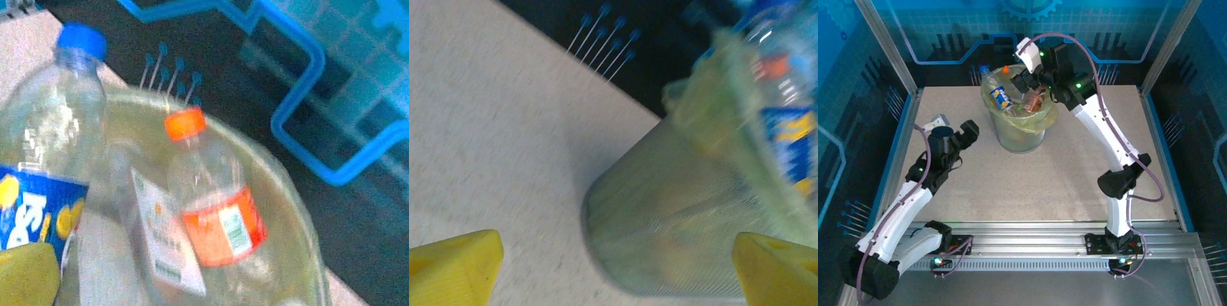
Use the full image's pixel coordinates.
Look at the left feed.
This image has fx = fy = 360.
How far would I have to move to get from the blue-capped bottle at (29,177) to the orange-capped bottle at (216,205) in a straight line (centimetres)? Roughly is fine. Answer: 12 cm
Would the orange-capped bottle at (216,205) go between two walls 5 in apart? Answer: Yes
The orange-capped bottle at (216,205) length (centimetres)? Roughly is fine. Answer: 12 cm
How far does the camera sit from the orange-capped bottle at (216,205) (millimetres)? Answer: 258 mm
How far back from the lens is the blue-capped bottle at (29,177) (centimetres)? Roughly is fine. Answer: 19 cm
